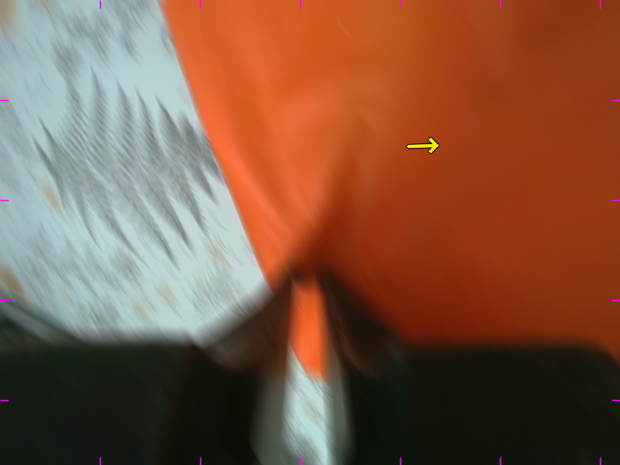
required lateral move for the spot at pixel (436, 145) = right
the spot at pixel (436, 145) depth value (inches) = 4.4
